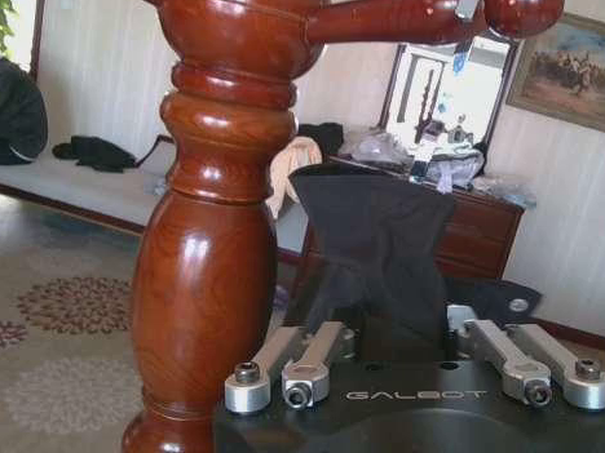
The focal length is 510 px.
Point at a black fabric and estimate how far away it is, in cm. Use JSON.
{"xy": [93, 152], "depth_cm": 336.3}
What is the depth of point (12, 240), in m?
2.85
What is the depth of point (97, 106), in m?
3.53
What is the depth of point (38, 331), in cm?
214.7
